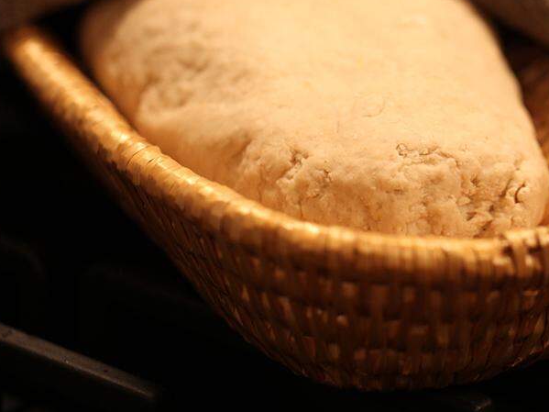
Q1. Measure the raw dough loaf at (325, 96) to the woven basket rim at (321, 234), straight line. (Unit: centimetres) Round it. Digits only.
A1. 8

